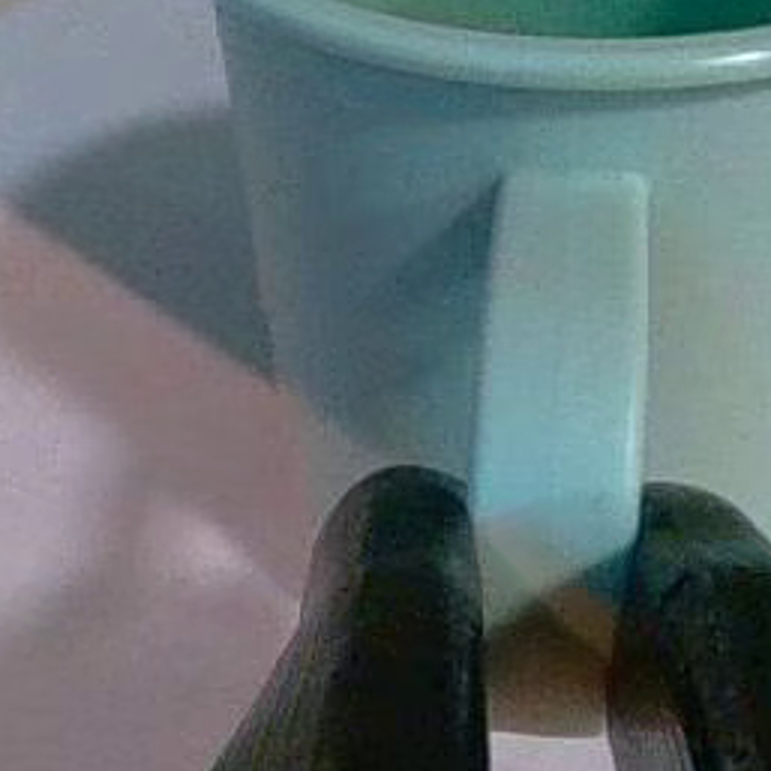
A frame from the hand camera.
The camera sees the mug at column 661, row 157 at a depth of 100 millimeters.
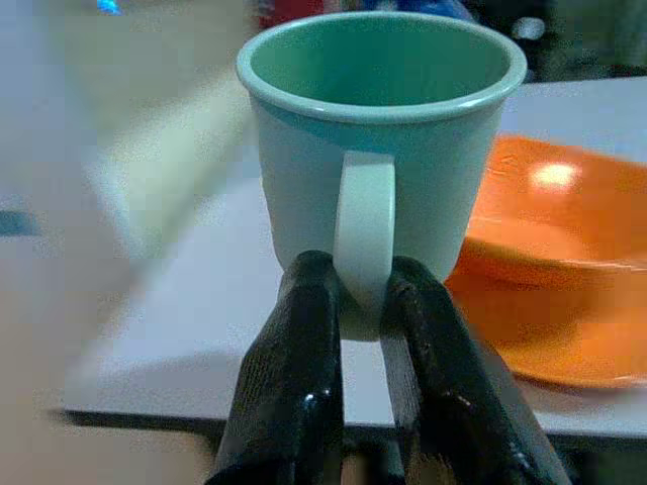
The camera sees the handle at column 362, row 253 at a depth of 84 millimeters.
